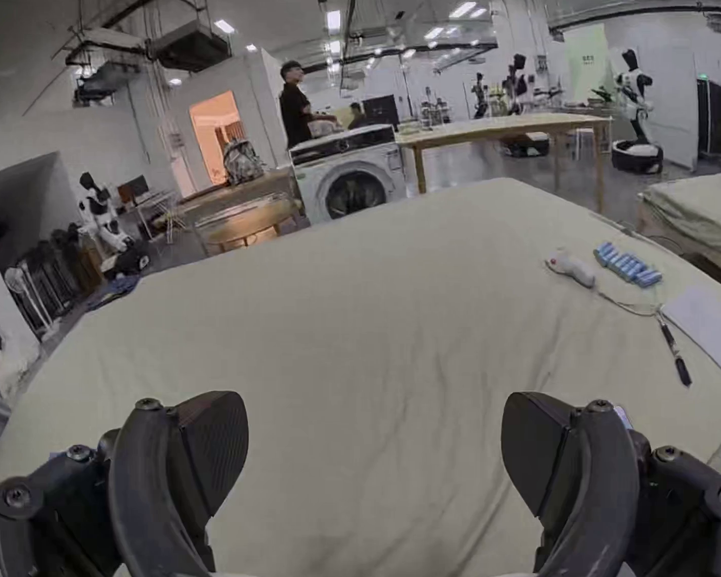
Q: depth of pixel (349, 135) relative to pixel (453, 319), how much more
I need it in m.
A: 0.89
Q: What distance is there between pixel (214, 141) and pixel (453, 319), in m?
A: 6.88
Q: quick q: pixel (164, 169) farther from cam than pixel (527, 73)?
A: Yes.
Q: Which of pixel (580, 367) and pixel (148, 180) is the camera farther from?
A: pixel (148, 180)
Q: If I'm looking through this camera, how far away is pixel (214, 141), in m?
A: 5.43
